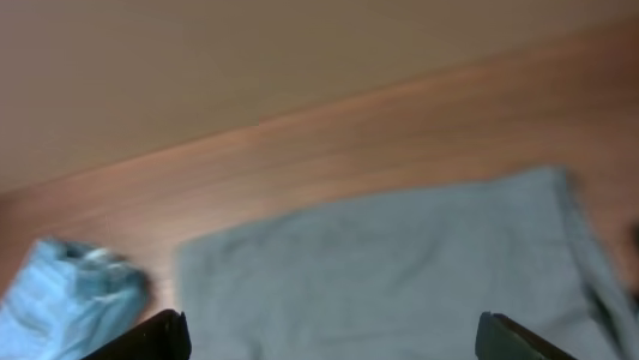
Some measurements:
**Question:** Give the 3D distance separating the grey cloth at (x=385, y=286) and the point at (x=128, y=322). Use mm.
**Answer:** 372

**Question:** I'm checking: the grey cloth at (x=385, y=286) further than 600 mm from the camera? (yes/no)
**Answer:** No

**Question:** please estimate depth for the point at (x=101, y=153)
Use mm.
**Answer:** 693

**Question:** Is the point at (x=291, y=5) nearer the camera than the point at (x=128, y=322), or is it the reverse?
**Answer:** point at (x=291, y=5)

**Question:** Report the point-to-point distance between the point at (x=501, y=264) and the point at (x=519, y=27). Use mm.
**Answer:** 292

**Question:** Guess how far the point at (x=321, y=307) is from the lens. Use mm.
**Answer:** 466

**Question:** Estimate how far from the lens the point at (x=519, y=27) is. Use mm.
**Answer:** 474

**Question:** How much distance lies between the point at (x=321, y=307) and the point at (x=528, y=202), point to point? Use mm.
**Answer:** 269

